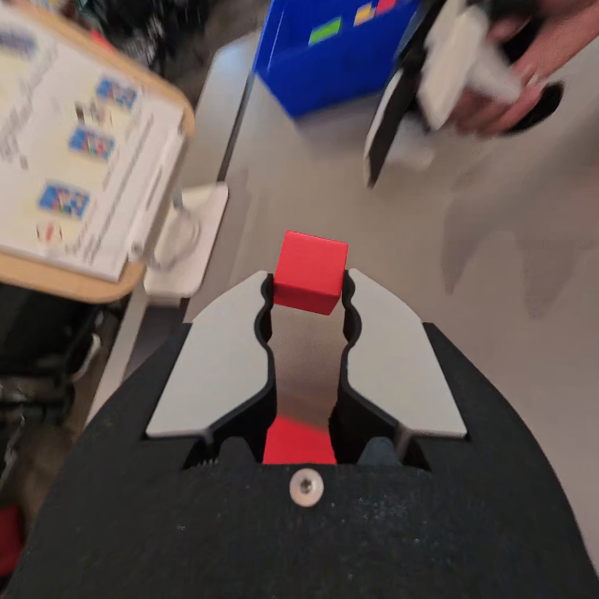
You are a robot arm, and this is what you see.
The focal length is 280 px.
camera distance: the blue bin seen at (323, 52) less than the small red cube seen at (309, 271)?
no
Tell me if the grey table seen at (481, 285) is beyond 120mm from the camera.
yes
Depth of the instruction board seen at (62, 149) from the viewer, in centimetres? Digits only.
35.8
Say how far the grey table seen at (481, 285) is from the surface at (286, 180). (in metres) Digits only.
0.341
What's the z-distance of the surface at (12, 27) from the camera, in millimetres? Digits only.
346
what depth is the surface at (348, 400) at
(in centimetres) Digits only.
7.1
